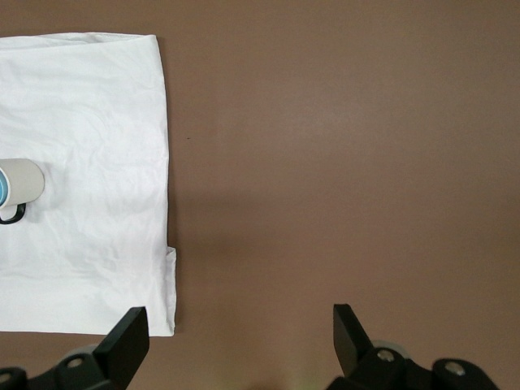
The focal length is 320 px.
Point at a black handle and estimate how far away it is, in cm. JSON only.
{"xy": [20, 210], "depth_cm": 61.0}
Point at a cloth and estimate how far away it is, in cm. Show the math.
Position in the image: (87, 256)
Edges: (88, 33), (88, 332)
Span in the image = 332 - 33 = 299 px
Actual span ≈ 60.0 cm
Depth = focal length * actual span / span in the image = 320 * 60.0 / 299 = 64.2 cm
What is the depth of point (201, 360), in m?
0.683
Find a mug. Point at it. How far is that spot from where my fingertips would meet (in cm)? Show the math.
Where the fingertips would meet: pixel (241, 310), depth ≈ 16.4 cm
Mug: pixel (22, 182), depth ≈ 56.5 cm
Ahead = object depth - fingertip depth = 56.5 - 16.4 = 40.1 cm
Right of the fingertips ≈ -42.4 cm
Down from the fingertips ≈ -8.5 cm
Total distance = sqrt(ahead^2 + right^2 + down^2) = sqrt(40.1^2 + (-42.4)^2 + (-8.5)^2) = 59.0 cm
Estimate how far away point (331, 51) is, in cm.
58.6
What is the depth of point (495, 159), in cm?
60.2
